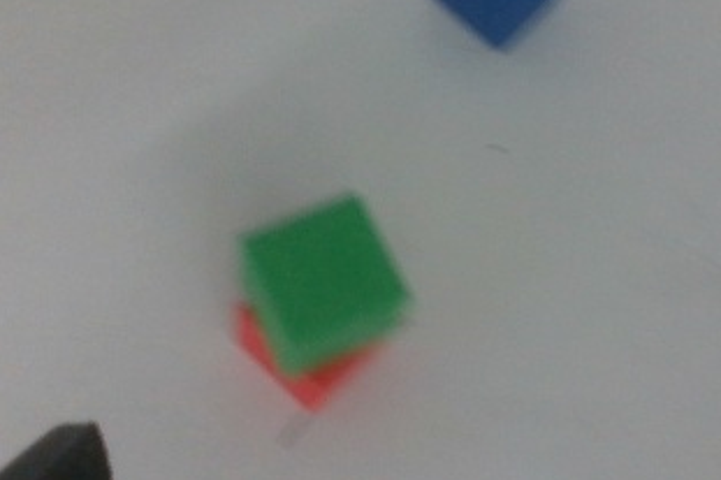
object width the green cube at x=321, y=279 ... 5 cm
the green cube at x=321, y=279 distance from viewpoint ... 39 cm
